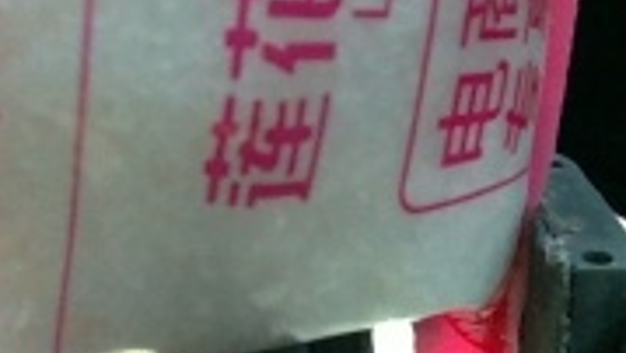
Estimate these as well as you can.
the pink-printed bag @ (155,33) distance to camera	0.053 m.
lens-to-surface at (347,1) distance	0.057 m.
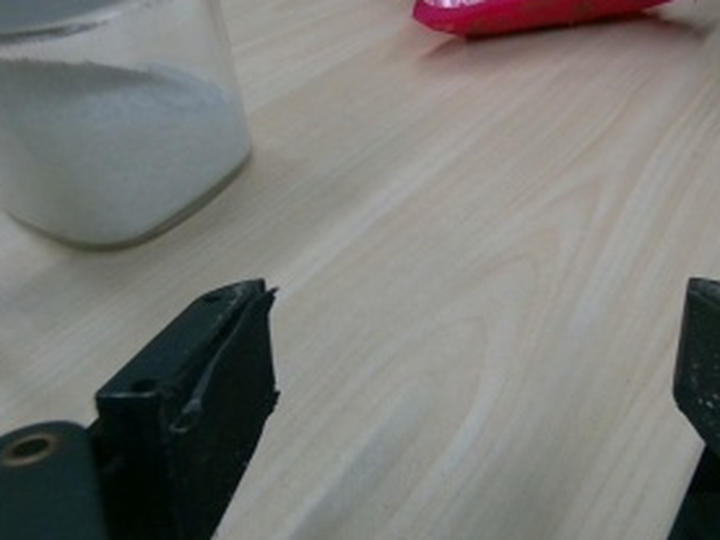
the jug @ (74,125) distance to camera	0.149 m.
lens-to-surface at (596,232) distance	0.176 m.
